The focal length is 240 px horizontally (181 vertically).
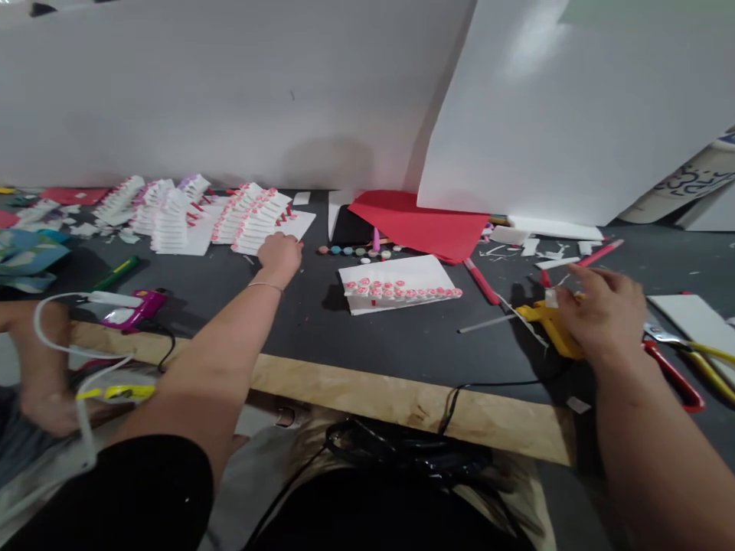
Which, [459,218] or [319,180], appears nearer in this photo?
[459,218]

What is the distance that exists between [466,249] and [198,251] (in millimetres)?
584

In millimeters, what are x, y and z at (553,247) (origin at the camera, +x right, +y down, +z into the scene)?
(346, -70, 479)

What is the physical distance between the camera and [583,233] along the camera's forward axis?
493mm

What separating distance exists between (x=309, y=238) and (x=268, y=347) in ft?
1.017

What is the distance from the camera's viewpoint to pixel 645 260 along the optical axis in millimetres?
456

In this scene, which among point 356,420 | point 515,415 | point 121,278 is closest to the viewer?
point 515,415

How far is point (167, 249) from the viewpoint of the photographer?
532mm

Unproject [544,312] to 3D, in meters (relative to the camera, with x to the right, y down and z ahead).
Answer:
(0.255, 0.072, 0.367)

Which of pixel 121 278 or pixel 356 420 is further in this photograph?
pixel 121 278

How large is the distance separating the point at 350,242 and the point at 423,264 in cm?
16.5

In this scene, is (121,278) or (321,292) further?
(121,278)

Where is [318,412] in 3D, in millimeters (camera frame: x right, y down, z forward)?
(-100, 365, 467)

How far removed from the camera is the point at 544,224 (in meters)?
0.497

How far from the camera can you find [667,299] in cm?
40.0

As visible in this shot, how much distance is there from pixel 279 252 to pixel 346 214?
8.46 inches

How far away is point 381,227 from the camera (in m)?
0.520

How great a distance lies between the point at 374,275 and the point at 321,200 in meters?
0.373

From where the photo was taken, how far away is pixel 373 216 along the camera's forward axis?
1.780ft

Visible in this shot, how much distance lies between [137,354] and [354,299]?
0.403 m

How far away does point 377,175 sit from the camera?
582 millimetres

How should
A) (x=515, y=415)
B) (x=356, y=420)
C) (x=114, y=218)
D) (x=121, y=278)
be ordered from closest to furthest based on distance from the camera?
1. (x=515, y=415)
2. (x=356, y=420)
3. (x=121, y=278)
4. (x=114, y=218)

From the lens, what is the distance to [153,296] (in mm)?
438
